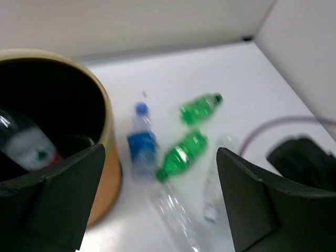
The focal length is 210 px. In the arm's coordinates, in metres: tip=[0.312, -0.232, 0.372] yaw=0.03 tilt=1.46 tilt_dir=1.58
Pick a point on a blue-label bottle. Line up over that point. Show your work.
Blue-label bottle: pixel (142, 144)
Where the gripper would land: (136, 223)
Gap right in the picture ≈ -0.004 m
Gap up in the picture ≈ 0.152 m
Picture right, in the arm's axes = (cos(yaw), sin(yaw)) = (cos(0.03), sin(0.03)) = (1.000, 0.030)
Picture up, in the arm's axes = (-sin(yaw), cos(yaw)) = (-0.030, 1.000)
Move = gap right × picture right + gap up × picture up = -0.004 × (1.000, 0.030) + 0.152 × (-0.030, 1.000) = (-0.009, 0.152) m
Target = tip + move = (0.312, -0.232) + (-0.009, 0.152) = (0.303, -0.080) m
Distance to move = √((-0.009)² + 0.152²) = 0.152 m
Lined up before moving (within 0.02 m)? 0.152 ≥ 0.02, so no
